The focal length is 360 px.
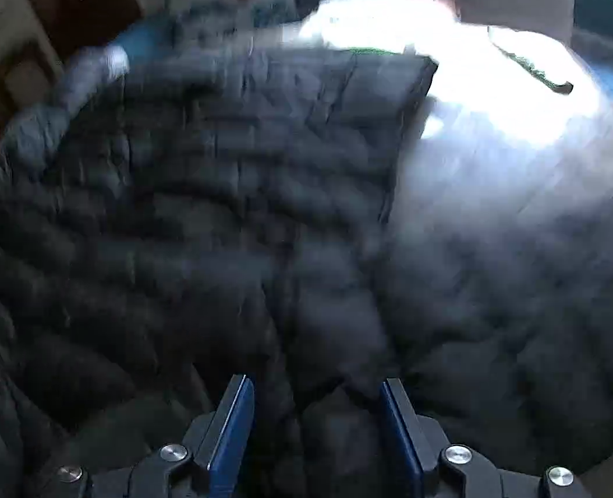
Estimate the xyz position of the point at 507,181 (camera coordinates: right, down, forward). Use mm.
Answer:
(161, -59, 254)

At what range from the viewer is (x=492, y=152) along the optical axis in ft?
0.902

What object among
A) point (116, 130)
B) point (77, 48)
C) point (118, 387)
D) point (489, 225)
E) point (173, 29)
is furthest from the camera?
point (77, 48)

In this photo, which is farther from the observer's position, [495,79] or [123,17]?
[123,17]

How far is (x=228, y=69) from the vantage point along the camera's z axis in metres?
0.368

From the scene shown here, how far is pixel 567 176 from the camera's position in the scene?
0.248 meters

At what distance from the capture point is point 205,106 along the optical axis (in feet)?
1.079

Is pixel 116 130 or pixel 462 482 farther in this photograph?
pixel 116 130

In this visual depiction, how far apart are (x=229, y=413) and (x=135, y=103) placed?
0.404 meters

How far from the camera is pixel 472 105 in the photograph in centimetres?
31.8

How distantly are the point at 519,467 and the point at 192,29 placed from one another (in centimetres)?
172.3

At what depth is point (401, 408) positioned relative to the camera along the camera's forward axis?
9.2cm

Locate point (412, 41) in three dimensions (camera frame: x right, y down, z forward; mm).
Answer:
(143, -294, 424)

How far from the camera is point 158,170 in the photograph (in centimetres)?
27.9

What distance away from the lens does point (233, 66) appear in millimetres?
370

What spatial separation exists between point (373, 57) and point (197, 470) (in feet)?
1.274

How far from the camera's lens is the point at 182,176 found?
0.263 m

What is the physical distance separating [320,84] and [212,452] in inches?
12.37

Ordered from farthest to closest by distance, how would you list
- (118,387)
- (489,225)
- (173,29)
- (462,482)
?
(173,29) > (489,225) > (118,387) > (462,482)

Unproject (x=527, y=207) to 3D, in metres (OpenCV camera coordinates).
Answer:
(0.167, -0.036, 0.236)

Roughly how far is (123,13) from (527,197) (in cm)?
222.4

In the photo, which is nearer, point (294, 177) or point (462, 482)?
point (462, 482)

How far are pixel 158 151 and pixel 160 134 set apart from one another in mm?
30
